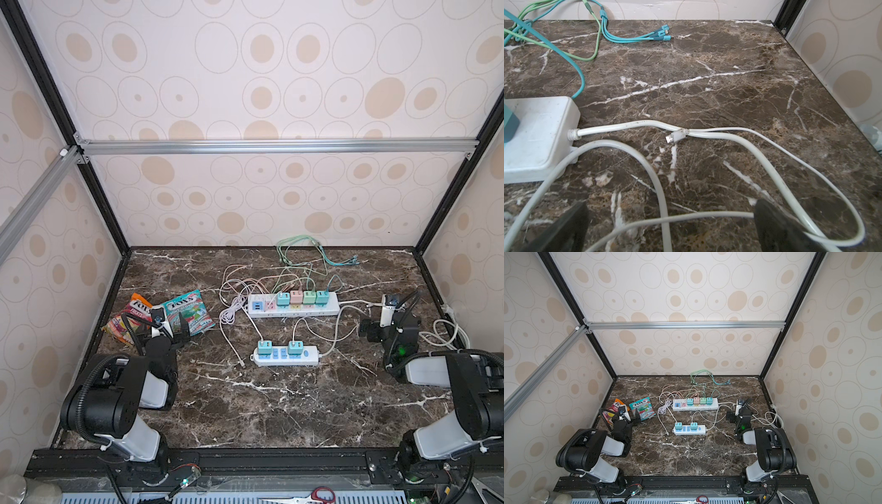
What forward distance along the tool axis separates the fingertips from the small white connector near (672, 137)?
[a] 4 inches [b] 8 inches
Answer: [a] 4 inches
